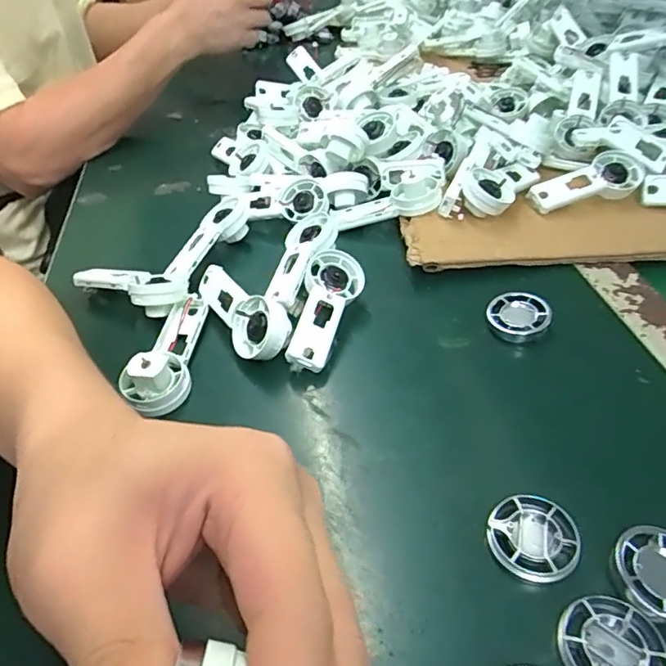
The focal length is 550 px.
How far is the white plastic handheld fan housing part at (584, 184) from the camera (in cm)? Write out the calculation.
Opposite edges: (537, 211), (639, 162)
Real size ~ 9.1 cm
Size in the image = sqrt((639 - 537)**2 + (211 - 162)**2) = 113 px
Depth = focal length * real size / size in the image = 550 * 9.1 / 113 = 44.3 cm
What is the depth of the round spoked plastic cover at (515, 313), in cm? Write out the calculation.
Opposite edges: (485, 316), (552, 316)
Real size ~ 4.4 cm
Size in the image = 552 - 485 = 67 px
Depth = focal length * real size / size in the image = 550 * 4.4 / 67 = 36.1 cm
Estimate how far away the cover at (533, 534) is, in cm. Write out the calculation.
Opposite edges: (486, 539), (580, 539)
Real size ~ 4.3 cm
Size in the image = 580 - 486 = 94 px
Depth = focal length * real size / size in the image = 550 * 4.3 / 94 = 25.2 cm
